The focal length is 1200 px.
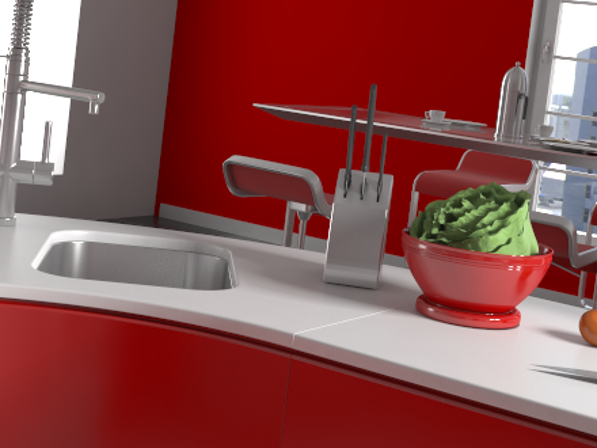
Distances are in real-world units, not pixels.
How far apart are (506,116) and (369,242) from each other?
2.69 meters

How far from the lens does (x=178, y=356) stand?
66.0 inches

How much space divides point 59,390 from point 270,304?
0.32 m

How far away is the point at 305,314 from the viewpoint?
5.64 feet

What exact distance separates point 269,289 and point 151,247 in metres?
0.41

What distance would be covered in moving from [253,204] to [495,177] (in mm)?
2344

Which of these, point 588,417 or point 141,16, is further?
point 141,16

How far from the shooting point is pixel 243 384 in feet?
5.39

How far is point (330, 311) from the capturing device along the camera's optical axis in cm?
176

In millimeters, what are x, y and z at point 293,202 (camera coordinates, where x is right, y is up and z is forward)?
(-16, 74, 4179)

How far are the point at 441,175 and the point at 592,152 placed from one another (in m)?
1.41

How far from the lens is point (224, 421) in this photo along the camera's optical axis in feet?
5.45

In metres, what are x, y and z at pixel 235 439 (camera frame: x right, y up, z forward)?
(-0.09, -0.29, 1.66)

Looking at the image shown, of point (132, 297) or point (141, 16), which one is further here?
point (141, 16)

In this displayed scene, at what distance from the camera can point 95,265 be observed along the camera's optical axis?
219 centimetres

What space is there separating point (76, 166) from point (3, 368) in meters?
5.79

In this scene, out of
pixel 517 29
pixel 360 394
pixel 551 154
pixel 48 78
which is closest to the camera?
pixel 360 394

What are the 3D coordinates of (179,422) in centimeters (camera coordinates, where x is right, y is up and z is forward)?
(-16, -27, 169)

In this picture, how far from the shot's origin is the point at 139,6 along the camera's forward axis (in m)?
7.58

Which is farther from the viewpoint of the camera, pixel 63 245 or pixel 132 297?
pixel 63 245

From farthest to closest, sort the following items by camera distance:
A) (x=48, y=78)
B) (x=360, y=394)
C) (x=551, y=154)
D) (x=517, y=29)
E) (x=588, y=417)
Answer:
1. (x=48, y=78)
2. (x=517, y=29)
3. (x=551, y=154)
4. (x=360, y=394)
5. (x=588, y=417)

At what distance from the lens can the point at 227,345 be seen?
1.65 metres

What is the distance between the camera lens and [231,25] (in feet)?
25.1
